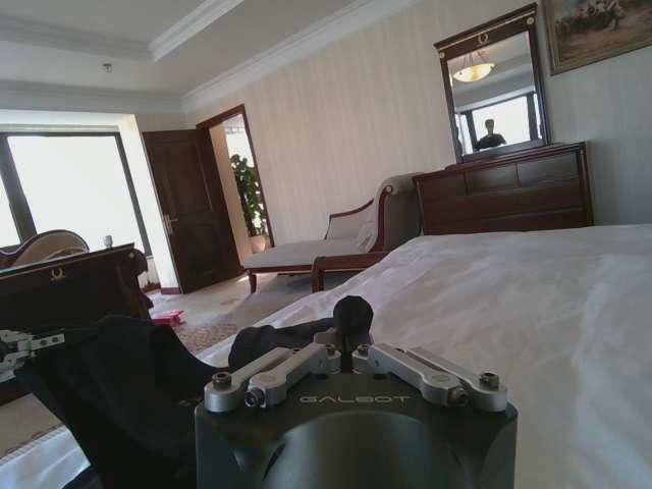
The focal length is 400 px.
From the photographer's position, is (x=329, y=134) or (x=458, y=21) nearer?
(x=458, y=21)

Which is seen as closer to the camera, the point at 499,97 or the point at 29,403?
the point at 29,403

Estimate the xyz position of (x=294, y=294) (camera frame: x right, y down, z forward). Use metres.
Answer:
(-0.249, 0.439, 3.731)

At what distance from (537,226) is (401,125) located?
4.960ft

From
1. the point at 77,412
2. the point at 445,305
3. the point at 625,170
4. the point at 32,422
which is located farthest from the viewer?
the point at 625,170

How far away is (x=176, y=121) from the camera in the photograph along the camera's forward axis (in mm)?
5014

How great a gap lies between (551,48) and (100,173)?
505.3 centimetres

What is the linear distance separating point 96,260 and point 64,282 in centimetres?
26.3

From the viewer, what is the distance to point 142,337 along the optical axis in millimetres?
427

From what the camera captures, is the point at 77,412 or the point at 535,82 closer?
the point at 77,412

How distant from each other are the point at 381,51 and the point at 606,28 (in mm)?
1658

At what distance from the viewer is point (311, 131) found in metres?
4.160

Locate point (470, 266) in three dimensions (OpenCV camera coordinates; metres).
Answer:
(0.391, 0.048, 1.046)

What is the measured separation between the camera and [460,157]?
3.282 meters

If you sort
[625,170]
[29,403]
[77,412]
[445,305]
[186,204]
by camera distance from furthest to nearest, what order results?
[186,204]
[625,170]
[29,403]
[445,305]
[77,412]

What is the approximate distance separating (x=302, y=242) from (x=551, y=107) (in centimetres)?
257.4

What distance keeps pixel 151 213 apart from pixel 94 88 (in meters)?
1.480

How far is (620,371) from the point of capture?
0.473 metres

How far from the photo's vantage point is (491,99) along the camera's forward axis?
306.1 centimetres

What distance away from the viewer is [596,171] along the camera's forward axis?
279.9 cm

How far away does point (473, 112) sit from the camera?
124.38 inches

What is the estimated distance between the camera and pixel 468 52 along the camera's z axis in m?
3.069

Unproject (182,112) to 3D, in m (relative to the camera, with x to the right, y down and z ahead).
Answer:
(-1.777, -1.738, 5.080)
